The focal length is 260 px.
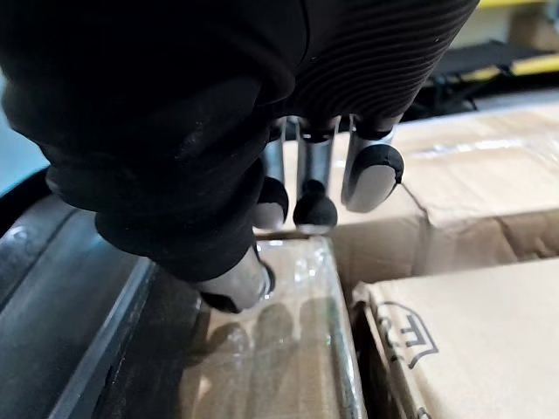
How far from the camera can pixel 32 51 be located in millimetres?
37

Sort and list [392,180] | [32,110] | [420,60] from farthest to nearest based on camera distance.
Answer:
[392,180], [420,60], [32,110]

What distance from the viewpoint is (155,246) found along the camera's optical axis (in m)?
0.062

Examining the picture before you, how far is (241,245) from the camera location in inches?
3.19

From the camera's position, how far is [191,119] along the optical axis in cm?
4.9

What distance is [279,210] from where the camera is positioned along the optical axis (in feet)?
0.368

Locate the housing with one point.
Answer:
(52, 315)

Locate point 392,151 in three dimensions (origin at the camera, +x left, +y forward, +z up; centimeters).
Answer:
(-4.5, 10.0, 2.6)

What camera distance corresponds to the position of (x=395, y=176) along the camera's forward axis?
10.1 cm

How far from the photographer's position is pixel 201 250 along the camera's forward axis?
0.066m

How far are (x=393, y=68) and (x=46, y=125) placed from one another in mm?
75

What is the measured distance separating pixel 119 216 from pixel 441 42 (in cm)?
8.3

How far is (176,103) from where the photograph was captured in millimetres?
46

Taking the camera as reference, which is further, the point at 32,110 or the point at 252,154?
the point at 252,154

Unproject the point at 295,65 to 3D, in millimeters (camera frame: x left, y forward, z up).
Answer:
(-5, 58, 35)

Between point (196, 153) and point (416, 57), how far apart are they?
0.057 meters

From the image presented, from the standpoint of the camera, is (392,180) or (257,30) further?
(392,180)
